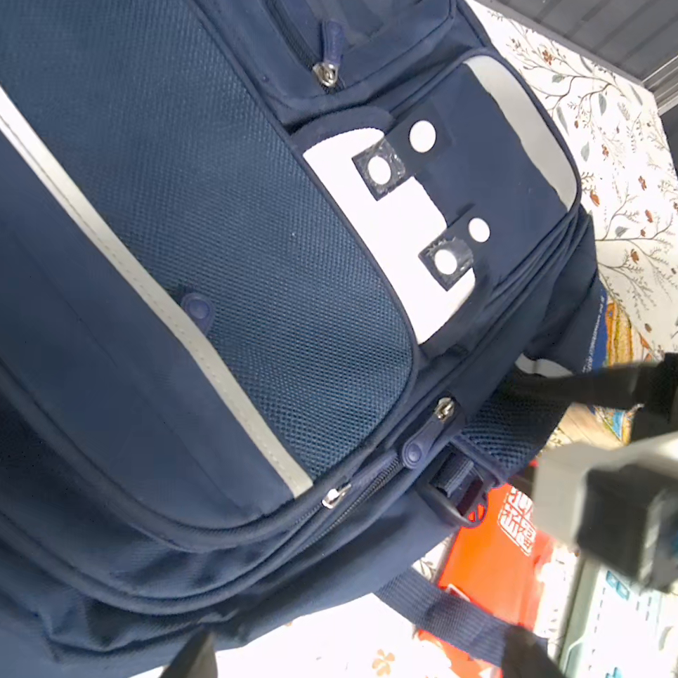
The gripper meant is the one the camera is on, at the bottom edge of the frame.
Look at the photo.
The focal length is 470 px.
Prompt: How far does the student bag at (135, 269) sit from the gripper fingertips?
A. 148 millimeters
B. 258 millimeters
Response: A. 148 millimeters

